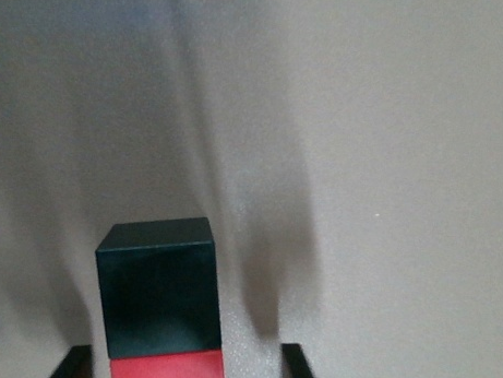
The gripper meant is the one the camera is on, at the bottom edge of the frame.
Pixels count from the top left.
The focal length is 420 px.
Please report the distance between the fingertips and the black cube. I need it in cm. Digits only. 6.3
